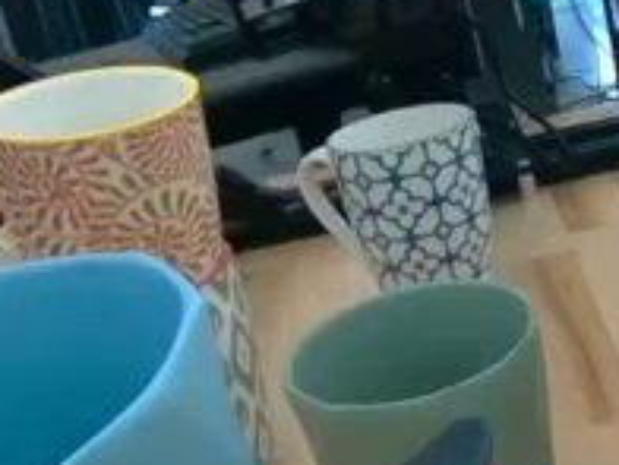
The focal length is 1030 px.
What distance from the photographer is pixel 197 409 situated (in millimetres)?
164

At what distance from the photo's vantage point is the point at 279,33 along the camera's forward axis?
60.1cm

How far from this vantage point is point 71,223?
40.5 cm

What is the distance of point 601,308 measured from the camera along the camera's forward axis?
540 mm

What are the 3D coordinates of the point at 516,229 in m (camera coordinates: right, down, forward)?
(0.142, -0.002, 0.686)

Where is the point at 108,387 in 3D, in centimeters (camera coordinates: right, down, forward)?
(-3.7, 3.0, 20.8)

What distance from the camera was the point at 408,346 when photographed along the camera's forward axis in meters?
0.39

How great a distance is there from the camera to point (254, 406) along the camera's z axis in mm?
471

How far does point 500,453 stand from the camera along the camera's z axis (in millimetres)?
330

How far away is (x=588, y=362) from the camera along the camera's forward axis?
0.49 meters

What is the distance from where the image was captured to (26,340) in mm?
210

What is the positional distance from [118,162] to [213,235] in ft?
0.21

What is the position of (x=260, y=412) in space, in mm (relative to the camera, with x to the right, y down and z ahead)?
(-20, 84, 485)
